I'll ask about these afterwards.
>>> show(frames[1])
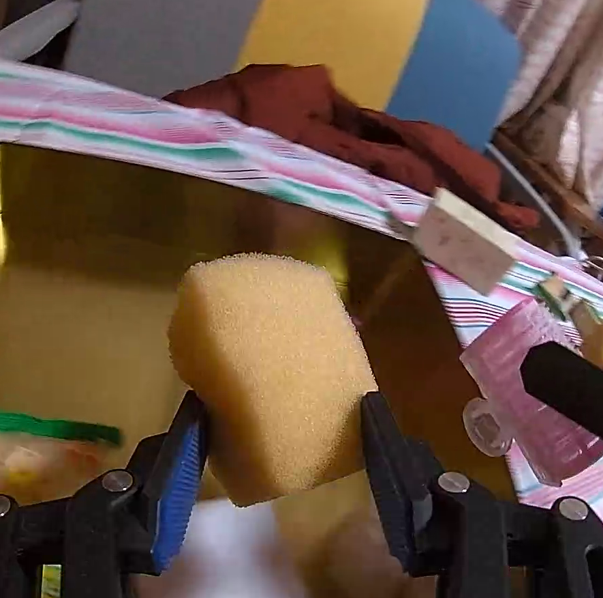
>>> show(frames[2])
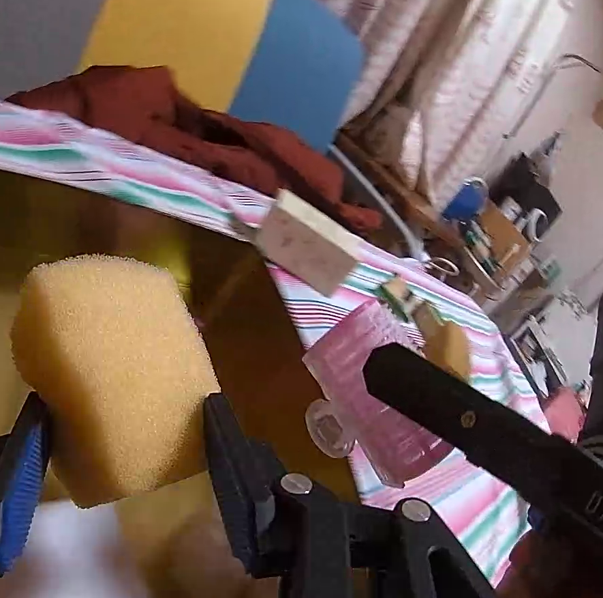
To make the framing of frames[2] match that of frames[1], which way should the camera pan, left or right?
left
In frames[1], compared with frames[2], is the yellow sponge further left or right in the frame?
right
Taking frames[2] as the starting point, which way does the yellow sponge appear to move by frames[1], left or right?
right
